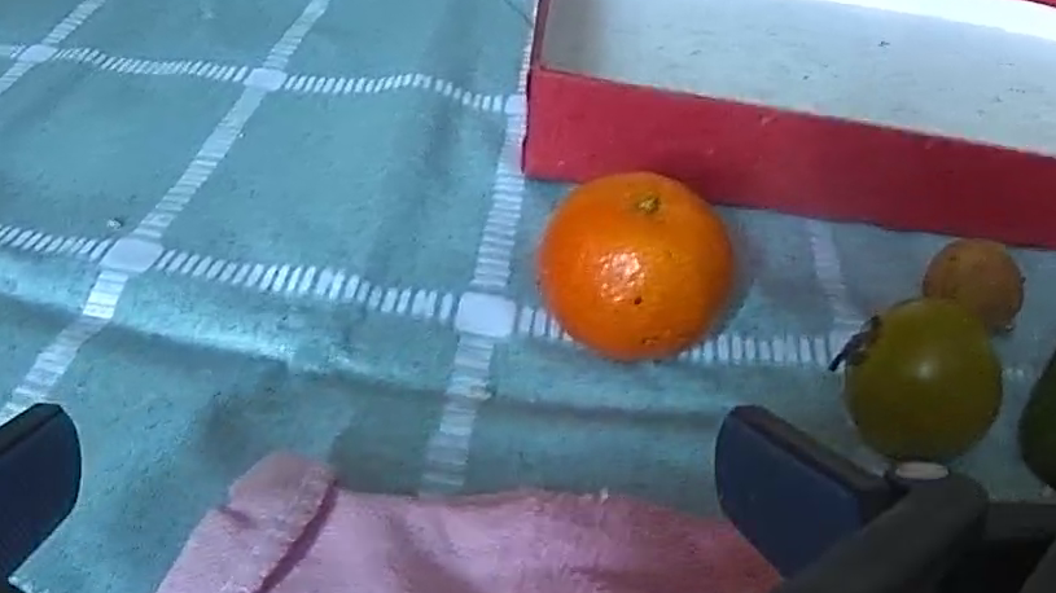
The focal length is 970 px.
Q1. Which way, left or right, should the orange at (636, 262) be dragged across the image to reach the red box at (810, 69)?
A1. right

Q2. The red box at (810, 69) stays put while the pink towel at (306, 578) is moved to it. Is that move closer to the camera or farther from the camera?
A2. farther

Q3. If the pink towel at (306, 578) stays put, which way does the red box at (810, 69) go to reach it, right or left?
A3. left

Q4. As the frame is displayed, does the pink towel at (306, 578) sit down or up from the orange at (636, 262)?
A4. down

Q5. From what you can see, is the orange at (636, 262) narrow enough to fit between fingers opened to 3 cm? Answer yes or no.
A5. no

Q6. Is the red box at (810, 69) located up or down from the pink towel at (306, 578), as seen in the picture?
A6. up

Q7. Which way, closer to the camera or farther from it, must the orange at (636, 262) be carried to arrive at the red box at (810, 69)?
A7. farther

